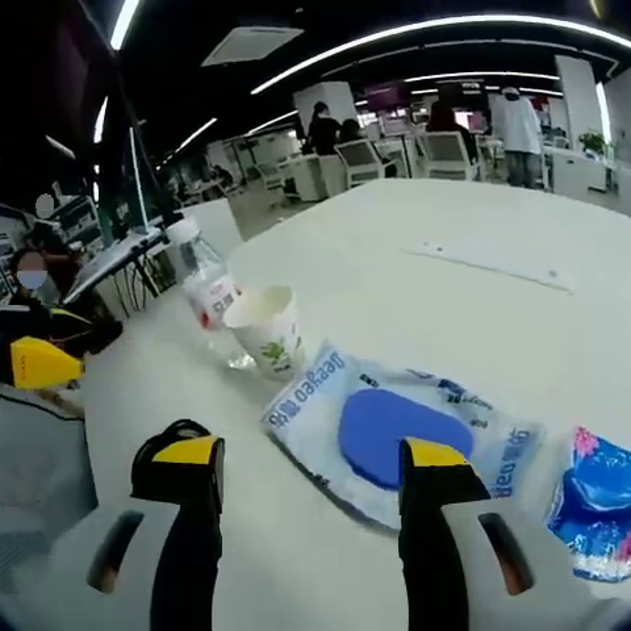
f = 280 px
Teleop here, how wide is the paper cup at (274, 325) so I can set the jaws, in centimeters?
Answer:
5.9 centimeters
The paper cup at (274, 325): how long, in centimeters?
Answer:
8.7 centimeters
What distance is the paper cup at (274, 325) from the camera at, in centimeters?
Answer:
23.8 centimeters
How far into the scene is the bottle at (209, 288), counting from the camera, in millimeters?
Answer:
258 millimeters
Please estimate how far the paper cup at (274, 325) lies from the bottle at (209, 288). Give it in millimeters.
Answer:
78 millimeters
